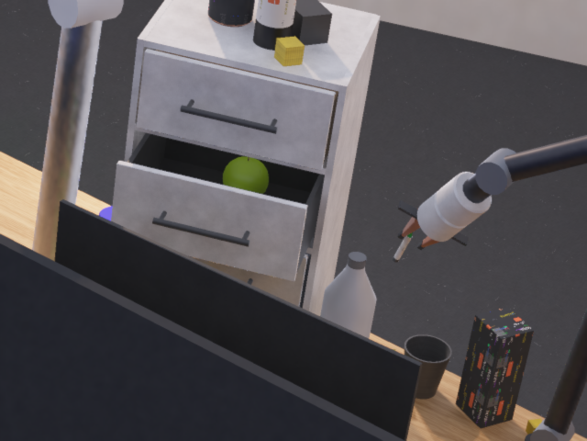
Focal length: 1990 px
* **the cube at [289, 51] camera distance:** 313 cm
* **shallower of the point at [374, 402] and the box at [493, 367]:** the point at [374, 402]
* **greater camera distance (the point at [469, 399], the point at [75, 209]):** the point at [469, 399]
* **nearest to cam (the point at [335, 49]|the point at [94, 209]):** the point at [335, 49]
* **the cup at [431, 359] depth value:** 352 cm
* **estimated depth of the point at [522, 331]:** 337 cm
